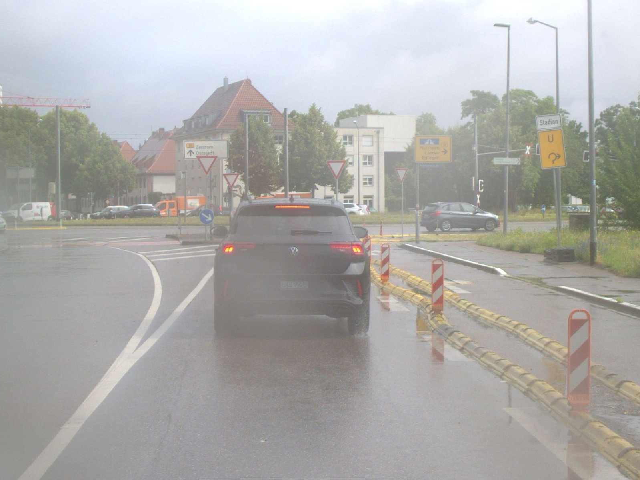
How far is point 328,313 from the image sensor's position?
14.8 m

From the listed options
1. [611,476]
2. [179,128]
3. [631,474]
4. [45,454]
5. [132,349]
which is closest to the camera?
[631,474]

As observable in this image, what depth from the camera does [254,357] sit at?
48.1 feet

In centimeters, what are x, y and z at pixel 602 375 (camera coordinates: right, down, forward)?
(194, 93, 946)

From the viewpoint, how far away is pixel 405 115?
56.0m

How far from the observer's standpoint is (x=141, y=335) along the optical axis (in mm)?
15487

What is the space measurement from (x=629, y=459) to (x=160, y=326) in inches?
379

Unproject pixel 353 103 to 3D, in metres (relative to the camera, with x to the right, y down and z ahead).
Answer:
(1.36, -5.55, 56.05)

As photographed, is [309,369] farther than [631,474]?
Yes

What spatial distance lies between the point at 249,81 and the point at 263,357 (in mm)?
42124

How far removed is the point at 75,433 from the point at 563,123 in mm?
25016

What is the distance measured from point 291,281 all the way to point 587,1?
19716 mm

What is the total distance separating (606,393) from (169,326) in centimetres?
831

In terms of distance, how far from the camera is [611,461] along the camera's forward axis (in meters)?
8.81

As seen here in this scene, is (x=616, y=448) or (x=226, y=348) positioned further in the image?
(x=226, y=348)

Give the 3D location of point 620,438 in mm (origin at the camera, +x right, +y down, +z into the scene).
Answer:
(1956, 1282, 8975)

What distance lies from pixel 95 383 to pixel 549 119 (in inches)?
890

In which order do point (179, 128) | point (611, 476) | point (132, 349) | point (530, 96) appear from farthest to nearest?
point (179, 128), point (530, 96), point (132, 349), point (611, 476)

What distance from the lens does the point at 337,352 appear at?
1458 cm

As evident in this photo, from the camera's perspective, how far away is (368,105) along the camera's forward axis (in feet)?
171

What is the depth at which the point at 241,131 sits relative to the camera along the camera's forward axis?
5616 cm

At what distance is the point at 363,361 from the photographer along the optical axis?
14.6 metres

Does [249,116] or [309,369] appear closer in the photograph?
[309,369]
